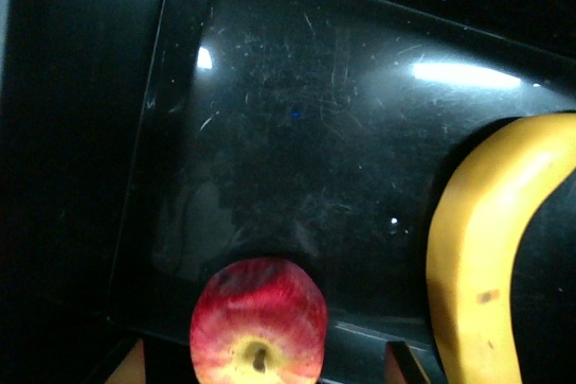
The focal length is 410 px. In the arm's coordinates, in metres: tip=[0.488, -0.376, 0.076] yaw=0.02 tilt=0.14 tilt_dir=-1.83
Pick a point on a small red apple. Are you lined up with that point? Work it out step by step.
Small red apple: pixel (259, 334)
Where the gripper would land: (268, 342)
Offset right in the picture ~ -0.004 m
Offset up in the picture ~ 0.004 m
Picture right, in the arm's axes = (cos(yaw), sin(yaw)) = (cos(0.02), sin(0.02)) = (1.000, 0.020)
Picture up, in the arm's axes = (-sin(yaw), cos(yaw)) = (-0.020, 1.000)
Move = offset right * picture right + offset up * picture up = -0.004 * (1.000, 0.020) + 0.004 * (-0.020, 1.000) = (-0.004, 0.004) m
Target = tip + move = (0.488, -0.376) + (-0.004, 0.004) = (0.484, -0.372) m
Length of the move = sqrt((-0.004)**2 + 0.004**2) = 0.006 m
Lined up (within 0.02 m)? 0.006 < 0.02, so yes
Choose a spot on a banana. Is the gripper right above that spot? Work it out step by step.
Banana: pixel (467, 278)
Where the gripper would land: (268, 342)
Offset right in the picture ~ 0.094 m
Offset up in the picture ~ 0.019 m
Picture right, in the arm's axes = (cos(yaw), sin(yaw)) = (cos(0.02), sin(0.02)) = (1.000, 0.020)
Picture up, in the arm's axes = (-sin(yaw), cos(yaw)) = (-0.020, 1.000)
Move = offset right * picture right + offset up * picture up = 0.094 * (1.000, 0.020) + 0.019 * (-0.020, 1.000) = (0.094, 0.021) m
Target = tip + move = (0.488, -0.376) + (0.094, 0.021) = (0.582, -0.355) m
Length of the move = sqrt(0.094**2 + 0.021**2) = 0.096 m
Lined up (within 0.02 m)? 0.096 >= 0.02, so no
